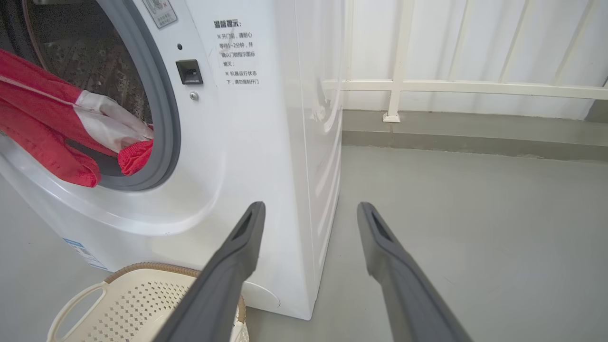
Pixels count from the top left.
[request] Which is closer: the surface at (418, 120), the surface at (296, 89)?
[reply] surface at (296, 89)
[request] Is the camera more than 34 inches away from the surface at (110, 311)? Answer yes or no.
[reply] no
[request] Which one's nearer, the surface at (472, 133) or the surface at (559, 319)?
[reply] surface at (559, 319)
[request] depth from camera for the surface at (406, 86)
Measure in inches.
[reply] 40.4
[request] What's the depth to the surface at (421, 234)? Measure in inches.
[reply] 25.5
